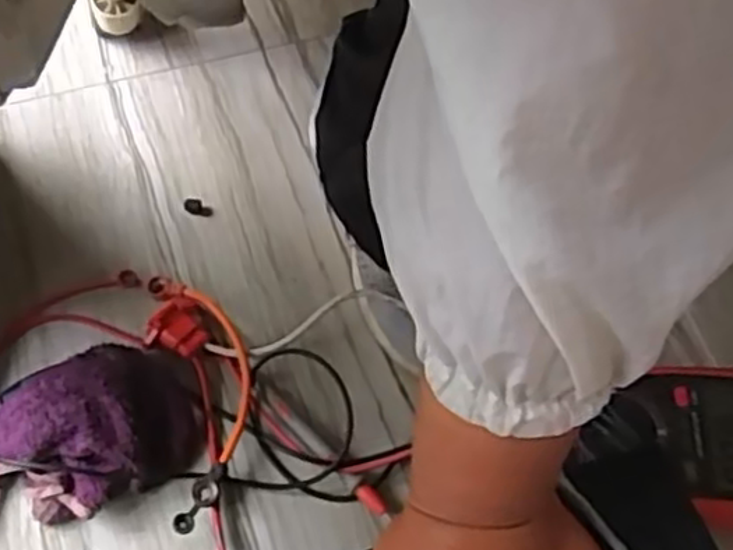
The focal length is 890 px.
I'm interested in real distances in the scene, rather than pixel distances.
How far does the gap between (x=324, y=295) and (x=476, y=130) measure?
39.9 cm

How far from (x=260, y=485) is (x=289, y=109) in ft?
0.994

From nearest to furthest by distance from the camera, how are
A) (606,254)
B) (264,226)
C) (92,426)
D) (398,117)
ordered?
(606,254) → (398,117) → (92,426) → (264,226)

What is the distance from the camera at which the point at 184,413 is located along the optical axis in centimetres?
54.3

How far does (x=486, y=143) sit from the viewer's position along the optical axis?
0.218m

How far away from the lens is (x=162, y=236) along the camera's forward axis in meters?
0.624

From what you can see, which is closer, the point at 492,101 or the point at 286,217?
the point at 492,101

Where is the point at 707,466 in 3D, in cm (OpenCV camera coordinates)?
(19.3, 10.9, 52.5)

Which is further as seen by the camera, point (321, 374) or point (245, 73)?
point (245, 73)

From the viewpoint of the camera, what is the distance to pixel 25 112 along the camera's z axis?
66.5cm

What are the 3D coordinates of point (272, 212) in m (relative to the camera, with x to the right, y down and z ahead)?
(-0.068, -0.045, 0.642)

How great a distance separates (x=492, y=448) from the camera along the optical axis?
0.316m

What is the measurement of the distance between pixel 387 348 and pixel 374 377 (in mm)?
21

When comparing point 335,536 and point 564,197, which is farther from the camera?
point 335,536

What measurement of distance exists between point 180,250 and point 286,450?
0.166 m

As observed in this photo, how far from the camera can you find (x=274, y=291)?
0.609m

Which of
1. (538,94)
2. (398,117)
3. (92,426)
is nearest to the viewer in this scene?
(538,94)

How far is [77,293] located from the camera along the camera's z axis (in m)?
0.598

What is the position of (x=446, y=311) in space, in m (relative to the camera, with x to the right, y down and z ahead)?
(0.024, 0.011, 0.270)

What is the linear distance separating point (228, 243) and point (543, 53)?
0.446 meters

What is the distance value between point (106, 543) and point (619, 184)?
39.9 cm

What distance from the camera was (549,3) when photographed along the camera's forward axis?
7.68 inches

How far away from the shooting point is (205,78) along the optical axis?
0.702 m
